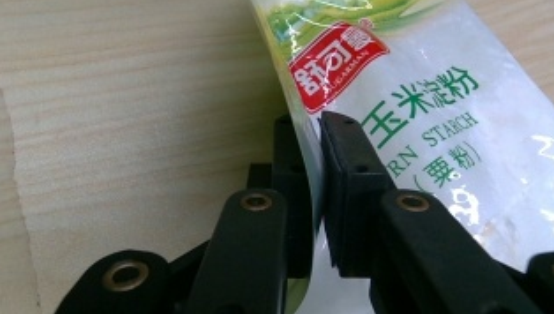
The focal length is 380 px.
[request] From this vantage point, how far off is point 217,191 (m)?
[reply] Its depth is about 0.130 m.
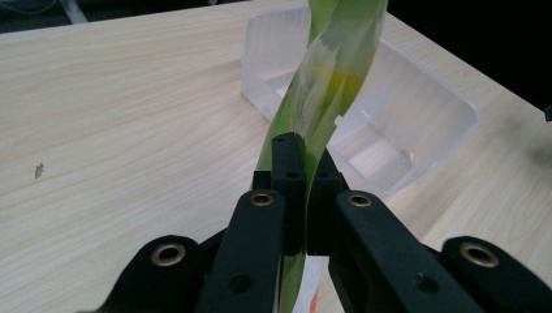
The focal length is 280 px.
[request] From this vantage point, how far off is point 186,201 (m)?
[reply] Its depth is about 0.254 m.
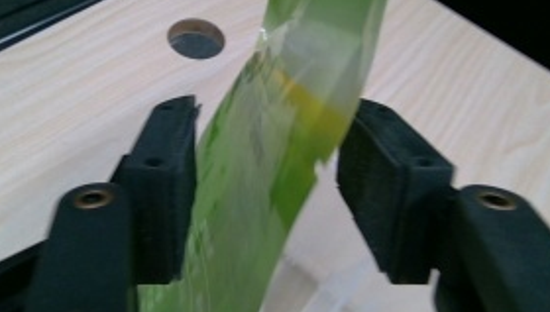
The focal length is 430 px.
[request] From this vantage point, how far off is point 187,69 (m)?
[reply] Its depth is about 0.336 m.
